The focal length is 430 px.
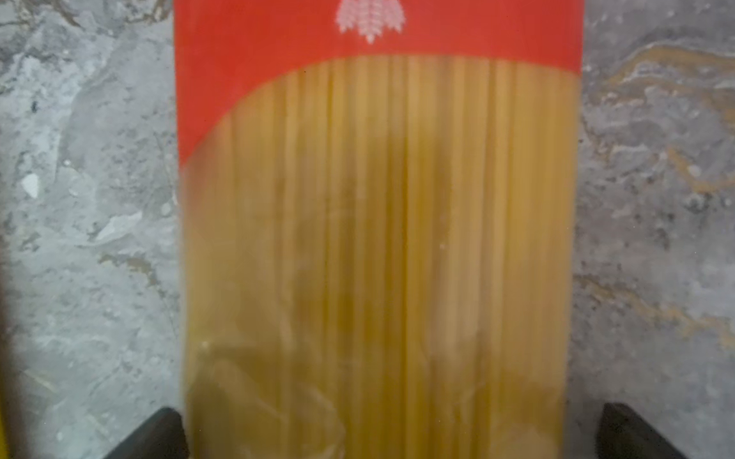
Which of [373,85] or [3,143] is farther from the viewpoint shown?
[3,143]

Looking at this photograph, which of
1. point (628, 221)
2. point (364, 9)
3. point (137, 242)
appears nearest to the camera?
point (364, 9)

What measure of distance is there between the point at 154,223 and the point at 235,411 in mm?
54

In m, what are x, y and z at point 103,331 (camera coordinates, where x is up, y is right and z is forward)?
(-0.024, -0.069, 0.120)

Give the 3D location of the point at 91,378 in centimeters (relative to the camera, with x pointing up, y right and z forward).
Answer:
(-3.7, -7.3, 12.2)

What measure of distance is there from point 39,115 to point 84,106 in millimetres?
13

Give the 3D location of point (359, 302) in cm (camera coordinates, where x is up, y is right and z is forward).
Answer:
(-1.1, -0.1, 7.3)

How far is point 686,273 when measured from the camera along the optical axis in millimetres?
92

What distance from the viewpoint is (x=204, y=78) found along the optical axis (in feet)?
0.247

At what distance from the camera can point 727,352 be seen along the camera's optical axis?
9.2 cm

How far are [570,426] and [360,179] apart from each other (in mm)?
76

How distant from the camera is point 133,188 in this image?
0.370 ft

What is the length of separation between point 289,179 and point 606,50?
0.073 m

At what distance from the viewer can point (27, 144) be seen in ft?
0.383

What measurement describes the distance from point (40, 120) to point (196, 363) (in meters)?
0.079

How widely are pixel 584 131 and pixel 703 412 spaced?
6.4 cm

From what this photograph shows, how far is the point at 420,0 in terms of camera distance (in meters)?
0.064

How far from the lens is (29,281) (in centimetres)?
12.2

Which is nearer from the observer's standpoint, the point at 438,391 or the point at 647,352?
the point at 438,391

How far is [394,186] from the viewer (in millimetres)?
69

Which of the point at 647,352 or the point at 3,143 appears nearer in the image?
the point at 647,352

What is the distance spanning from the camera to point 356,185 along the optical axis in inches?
2.75

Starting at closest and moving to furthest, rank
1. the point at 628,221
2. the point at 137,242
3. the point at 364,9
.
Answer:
the point at 364,9 → the point at 628,221 → the point at 137,242
